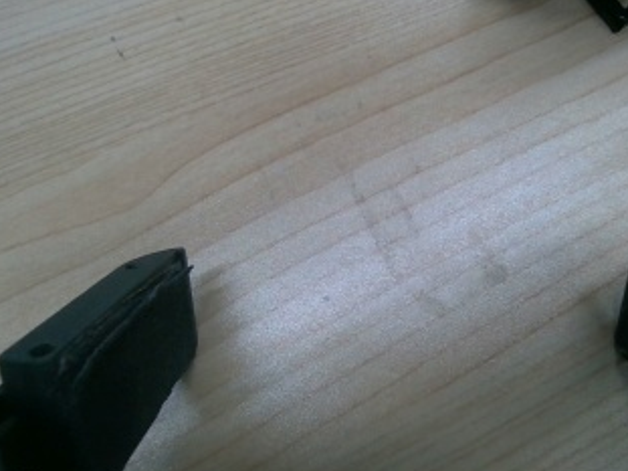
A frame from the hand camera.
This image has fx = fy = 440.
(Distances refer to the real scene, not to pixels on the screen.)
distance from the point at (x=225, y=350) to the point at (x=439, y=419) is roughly 5 cm
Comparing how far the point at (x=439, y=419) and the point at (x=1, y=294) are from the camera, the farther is the point at (x=1, y=294).
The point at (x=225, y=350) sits 10 cm from the camera.
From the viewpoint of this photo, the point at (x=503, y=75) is 11 cm away.
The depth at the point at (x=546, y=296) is 9 cm.
